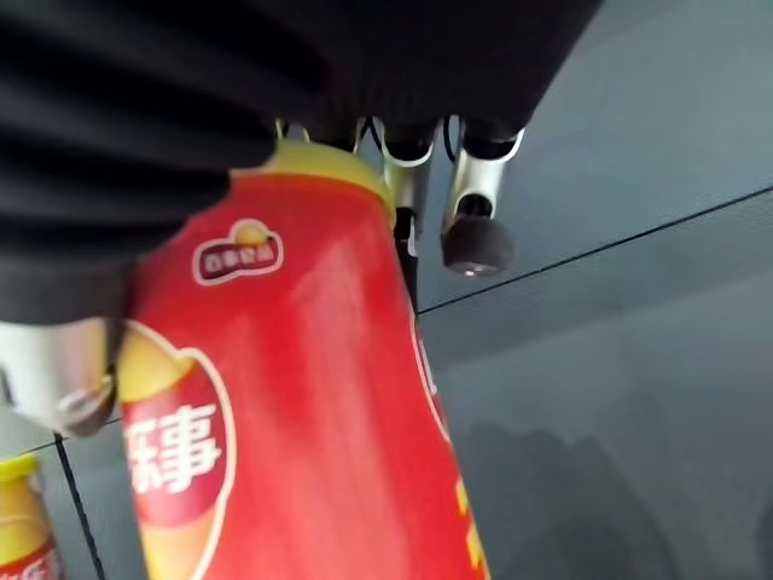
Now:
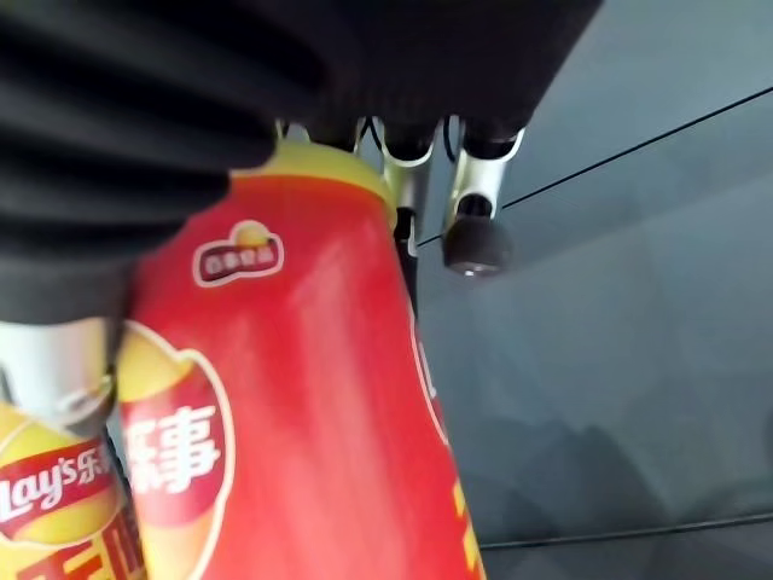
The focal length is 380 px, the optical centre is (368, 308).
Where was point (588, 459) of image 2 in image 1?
[580, 561]
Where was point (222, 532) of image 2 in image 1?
moved
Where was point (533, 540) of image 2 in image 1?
out of view
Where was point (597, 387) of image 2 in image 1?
[589, 484]
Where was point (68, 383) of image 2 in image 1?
on the gripper
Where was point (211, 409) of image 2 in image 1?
moved
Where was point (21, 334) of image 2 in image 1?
on the gripper
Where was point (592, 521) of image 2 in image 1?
out of view
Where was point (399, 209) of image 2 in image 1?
on the gripper
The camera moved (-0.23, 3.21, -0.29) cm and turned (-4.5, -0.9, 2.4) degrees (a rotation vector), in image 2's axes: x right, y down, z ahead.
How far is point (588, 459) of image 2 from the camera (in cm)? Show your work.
Match in image 1: (580, 561)
Lens distortion: small
With the camera's turn undone = (580, 561) rotated by (4.5, 0.9, -2.4) degrees = (587, 513)
Disparity in y = 513 - 459 = 54 px
Pixels from centre = 513 - 308 = 205 px
Depth = (focal length * move down - pixels from centre * move ahead) / disparity = (380 * 3.21 - 205 * (-0.29)) / 54 = (1219.8 - (-59.45)) / 54 = 1279.25 / 54 = 23.7 cm
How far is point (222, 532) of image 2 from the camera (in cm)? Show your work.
Match in image 1: it moved, so can't triangulate
Depth by eye: about 6.5 cm
